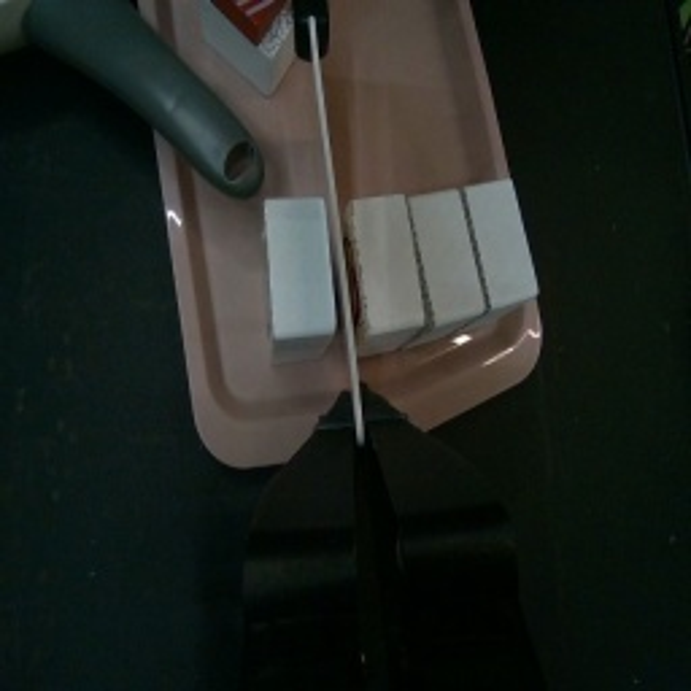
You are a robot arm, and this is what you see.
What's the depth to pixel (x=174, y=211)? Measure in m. around 0.156m
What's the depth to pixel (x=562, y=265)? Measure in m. around 0.200m
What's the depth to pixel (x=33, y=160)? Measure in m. around 0.158m
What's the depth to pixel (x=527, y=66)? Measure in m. around 0.206m
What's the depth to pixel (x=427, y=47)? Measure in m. around 0.194m
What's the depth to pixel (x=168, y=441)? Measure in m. around 0.158m
